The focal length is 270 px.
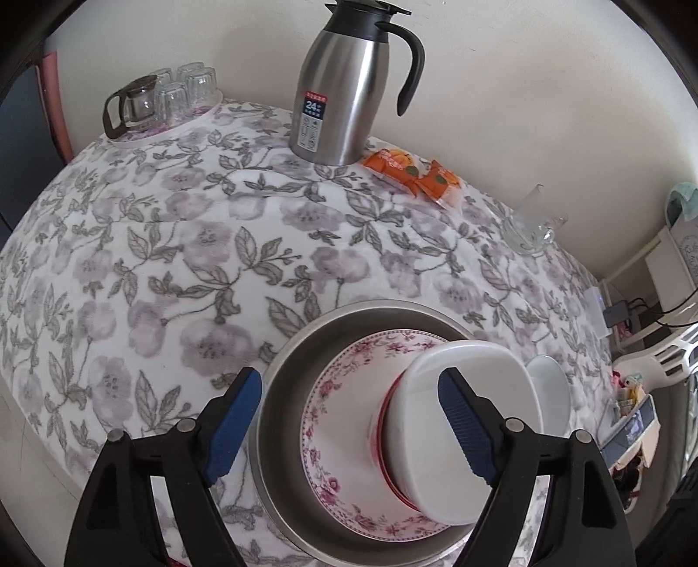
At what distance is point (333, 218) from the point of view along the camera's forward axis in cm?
32.2

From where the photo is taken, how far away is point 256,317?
0.825 ft

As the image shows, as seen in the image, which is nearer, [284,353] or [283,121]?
[284,353]

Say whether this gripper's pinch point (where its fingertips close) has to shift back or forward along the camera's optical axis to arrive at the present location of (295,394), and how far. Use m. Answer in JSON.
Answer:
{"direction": "forward", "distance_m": 0.049}

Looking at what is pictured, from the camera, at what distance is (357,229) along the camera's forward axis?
1.069 feet

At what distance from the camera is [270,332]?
24.8 cm

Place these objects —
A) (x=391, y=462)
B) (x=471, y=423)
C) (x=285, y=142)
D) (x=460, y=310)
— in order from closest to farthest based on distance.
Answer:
(x=471, y=423)
(x=391, y=462)
(x=460, y=310)
(x=285, y=142)

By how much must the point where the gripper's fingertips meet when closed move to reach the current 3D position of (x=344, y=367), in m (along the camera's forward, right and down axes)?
(0.075, -0.003, 0.018)

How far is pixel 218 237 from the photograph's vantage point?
0.278m

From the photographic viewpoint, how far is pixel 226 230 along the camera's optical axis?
0.282 meters

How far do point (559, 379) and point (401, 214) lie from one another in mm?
308

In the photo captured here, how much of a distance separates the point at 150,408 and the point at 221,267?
166mm

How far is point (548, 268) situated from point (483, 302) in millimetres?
233

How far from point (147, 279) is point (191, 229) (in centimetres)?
8.0

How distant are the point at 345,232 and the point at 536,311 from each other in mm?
321

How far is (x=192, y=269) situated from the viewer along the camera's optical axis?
254 mm

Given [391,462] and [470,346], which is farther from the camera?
[470,346]

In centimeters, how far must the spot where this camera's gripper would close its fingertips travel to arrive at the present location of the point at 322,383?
6.5

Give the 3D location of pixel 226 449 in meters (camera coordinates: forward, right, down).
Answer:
(0.069, -0.038, 0.047)

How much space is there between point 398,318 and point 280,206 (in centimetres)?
20.3

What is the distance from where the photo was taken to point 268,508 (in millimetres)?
131

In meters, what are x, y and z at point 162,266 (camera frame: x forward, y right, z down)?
(0.246, -0.208, -0.038)

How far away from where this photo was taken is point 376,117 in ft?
1.430

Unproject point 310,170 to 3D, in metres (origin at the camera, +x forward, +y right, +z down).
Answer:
(0.363, -0.055, -0.192)

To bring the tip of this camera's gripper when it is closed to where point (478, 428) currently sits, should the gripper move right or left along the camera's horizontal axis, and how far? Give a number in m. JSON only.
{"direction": "right", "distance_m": 0.043}

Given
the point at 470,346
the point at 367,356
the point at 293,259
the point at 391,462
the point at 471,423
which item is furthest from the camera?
the point at 293,259

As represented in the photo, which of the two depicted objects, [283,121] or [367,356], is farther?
[283,121]
